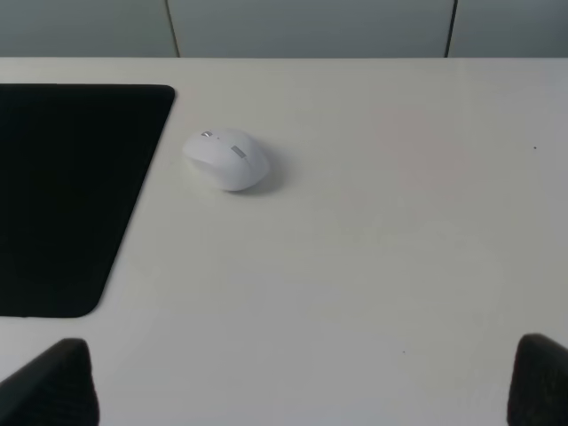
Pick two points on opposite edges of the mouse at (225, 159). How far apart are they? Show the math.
True size ~ 6.0 cm
Edge pixels: (206, 179), (249, 135)
Size in pixels = sqrt((249 - 206)**2 + (179 - 135)**2) = 62 px
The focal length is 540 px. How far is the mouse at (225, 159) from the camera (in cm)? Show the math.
Depth = focal length * true size / size in pixels = 540 * 6.0 / 62 = 52.3 cm
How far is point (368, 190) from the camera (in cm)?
50.8
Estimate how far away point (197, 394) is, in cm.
38.6
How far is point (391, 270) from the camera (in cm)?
45.0
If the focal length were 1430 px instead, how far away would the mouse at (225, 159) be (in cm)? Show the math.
Depth = focal length * true size / size in pixels = 1430 * 6.0 / 62 = 138.4 cm
